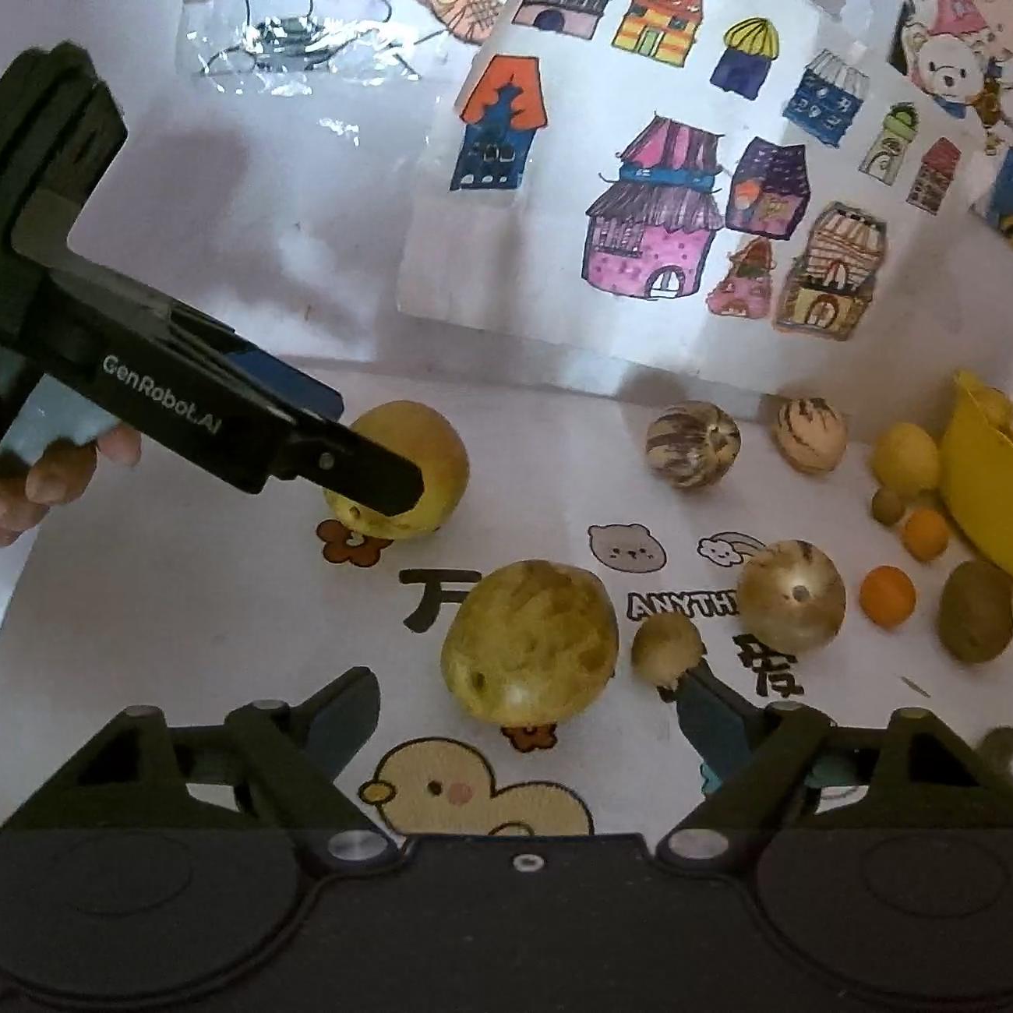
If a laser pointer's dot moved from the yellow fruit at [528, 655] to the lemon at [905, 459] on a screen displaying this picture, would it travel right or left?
Right.
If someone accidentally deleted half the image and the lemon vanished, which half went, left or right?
Right.
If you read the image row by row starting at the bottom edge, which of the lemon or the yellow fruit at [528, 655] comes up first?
The yellow fruit.
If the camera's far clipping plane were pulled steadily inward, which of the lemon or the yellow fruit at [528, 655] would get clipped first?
The lemon.
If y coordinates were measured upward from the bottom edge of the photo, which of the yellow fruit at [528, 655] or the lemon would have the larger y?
The lemon.
